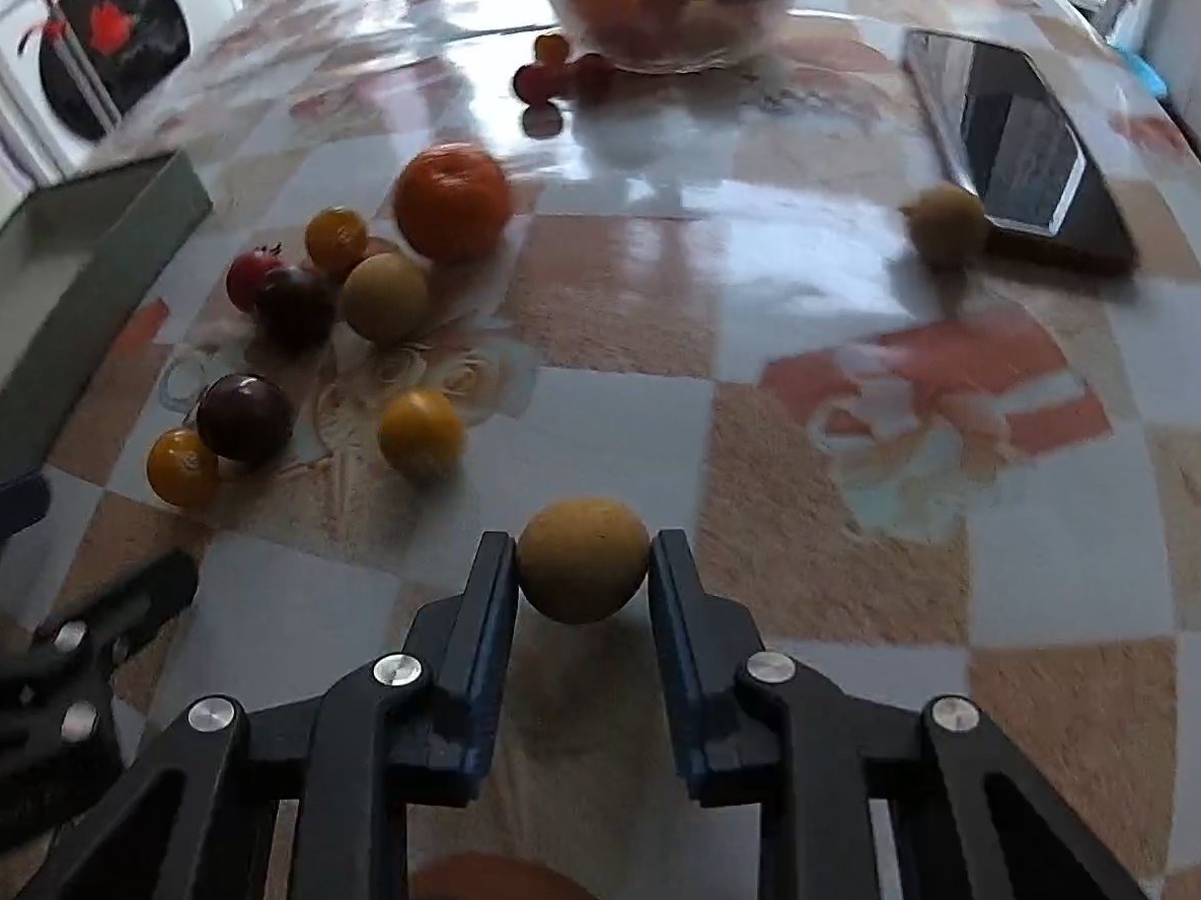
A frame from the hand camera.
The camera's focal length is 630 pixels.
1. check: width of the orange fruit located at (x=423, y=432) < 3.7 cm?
yes
